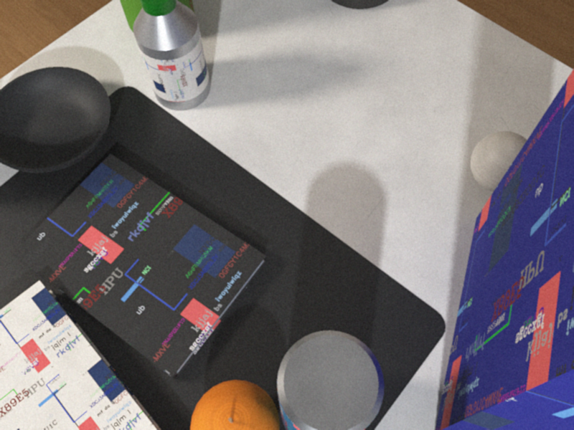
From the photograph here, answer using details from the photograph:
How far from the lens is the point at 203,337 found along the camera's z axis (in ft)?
1.556

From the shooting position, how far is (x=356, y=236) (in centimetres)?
52.7

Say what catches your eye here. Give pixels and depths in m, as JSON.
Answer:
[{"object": "ball", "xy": [495, 157], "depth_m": 0.504}, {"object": "book", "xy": [142, 263], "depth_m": 0.503}, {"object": "can", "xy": [329, 383], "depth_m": 0.350}, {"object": "bowl", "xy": [51, 119], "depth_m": 0.584}]

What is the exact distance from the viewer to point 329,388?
34.9 cm

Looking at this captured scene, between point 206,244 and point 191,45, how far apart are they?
18.2 centimetres

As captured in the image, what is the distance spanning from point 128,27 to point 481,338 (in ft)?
1.633

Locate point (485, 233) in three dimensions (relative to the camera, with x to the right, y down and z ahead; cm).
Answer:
(16.3, 1.6, 47.1)

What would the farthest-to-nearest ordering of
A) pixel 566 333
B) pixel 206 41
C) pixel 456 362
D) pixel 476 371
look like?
pixel 206 41 → pixel 456 362 → pixel 476 371 → pixel 566 333

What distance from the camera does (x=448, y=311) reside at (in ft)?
1.625

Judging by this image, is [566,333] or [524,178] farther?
[524,178]

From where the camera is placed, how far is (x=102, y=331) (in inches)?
19.31

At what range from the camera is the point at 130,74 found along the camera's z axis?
61.4 centimetres

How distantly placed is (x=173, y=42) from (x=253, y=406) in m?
0.317

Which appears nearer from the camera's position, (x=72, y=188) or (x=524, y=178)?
(x=524, y=178)

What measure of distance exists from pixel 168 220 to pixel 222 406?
186mm

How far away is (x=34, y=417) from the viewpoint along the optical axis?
17.15 inches

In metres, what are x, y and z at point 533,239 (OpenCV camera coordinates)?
(0.142, 0.014, 0.331)

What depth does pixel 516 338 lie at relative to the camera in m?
0.311
